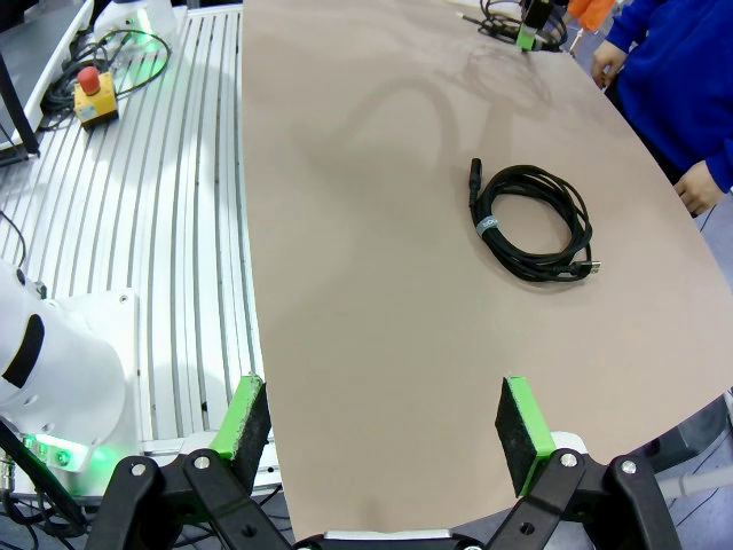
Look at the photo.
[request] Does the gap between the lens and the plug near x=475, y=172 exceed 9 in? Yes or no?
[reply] Yes
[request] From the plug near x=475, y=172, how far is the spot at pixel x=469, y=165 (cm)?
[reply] About 3.1 cm
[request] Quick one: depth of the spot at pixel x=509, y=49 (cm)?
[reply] About 59.9 cm
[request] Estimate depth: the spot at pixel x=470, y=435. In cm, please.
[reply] About 29.2 cm
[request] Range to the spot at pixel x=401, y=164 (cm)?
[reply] About 41.6 cm
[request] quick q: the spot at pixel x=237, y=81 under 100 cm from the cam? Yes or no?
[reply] Yes
